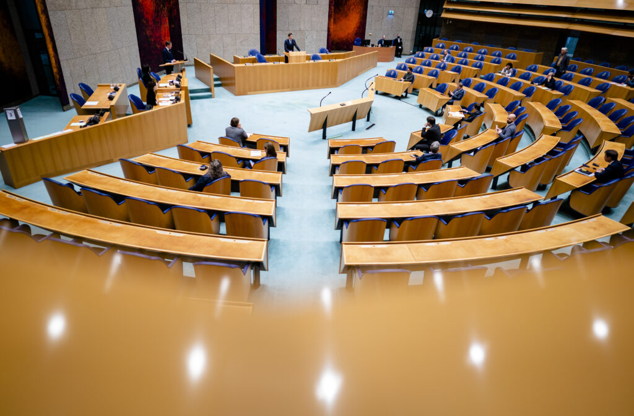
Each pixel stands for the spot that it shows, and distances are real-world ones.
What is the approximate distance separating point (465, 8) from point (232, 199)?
1872cm

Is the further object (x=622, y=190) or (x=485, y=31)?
(x=485, y=31)

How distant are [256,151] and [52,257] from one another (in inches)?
157

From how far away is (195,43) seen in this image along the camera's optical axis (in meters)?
15.3

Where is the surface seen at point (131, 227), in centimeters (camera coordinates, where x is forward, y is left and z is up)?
(415, 211, -23)

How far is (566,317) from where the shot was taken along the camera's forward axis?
0.73 metres

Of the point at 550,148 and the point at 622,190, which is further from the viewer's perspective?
the point at 550,148

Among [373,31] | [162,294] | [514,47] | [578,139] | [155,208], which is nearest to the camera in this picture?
[162,294]

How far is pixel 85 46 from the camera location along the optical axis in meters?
10.2

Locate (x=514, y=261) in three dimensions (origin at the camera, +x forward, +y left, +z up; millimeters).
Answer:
(4668, -2525, -690)

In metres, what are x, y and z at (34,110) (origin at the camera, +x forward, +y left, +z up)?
(9.73, 7.55, 2.61)

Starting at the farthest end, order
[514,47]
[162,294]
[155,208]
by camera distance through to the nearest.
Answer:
[514,47]
[155,208]
[162,294]

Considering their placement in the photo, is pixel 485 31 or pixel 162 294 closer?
pixel 162 294

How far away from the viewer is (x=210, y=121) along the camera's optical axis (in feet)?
33.0

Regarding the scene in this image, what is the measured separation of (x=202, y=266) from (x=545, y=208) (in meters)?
4.49

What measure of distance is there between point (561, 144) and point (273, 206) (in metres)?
6.62

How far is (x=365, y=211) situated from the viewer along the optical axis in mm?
4906

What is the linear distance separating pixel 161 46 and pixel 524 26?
633 inches

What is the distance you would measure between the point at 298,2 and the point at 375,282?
17.7 metres

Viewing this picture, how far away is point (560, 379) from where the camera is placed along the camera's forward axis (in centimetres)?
64

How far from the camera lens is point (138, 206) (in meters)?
4.61

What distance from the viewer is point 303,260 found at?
4.85m

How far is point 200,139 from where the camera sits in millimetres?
8859
